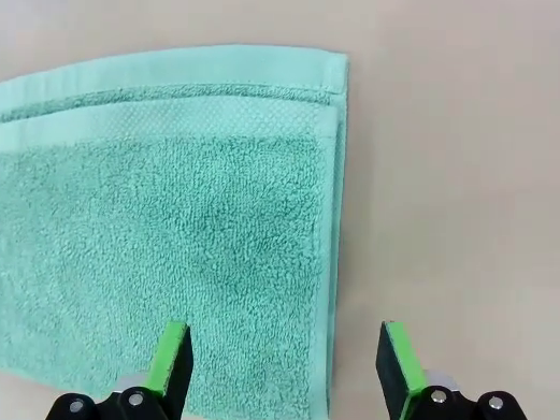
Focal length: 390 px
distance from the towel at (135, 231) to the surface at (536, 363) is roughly 224 mm
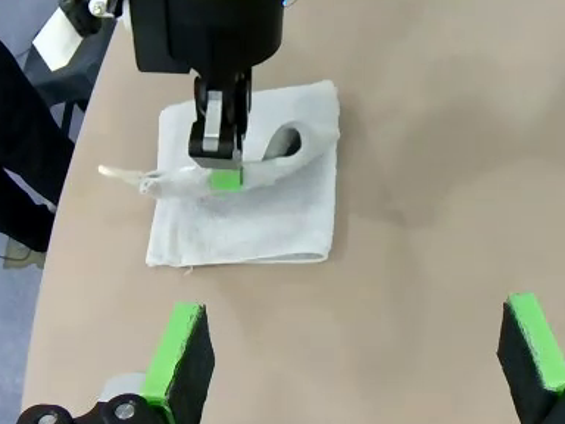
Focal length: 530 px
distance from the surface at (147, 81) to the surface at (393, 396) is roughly 431 mm
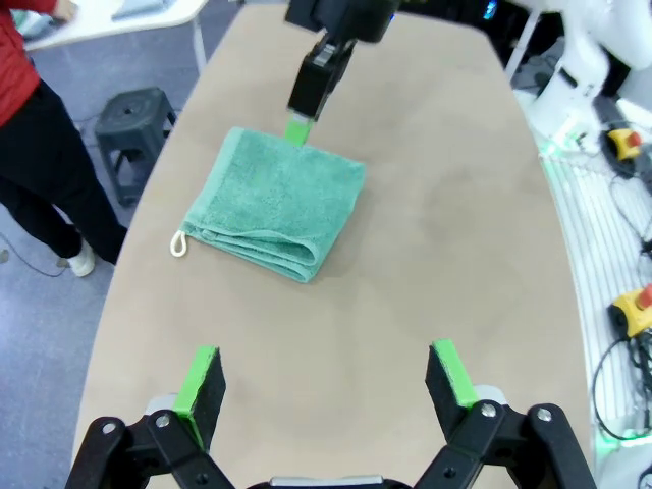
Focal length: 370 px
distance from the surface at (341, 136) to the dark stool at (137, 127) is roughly 976 mm
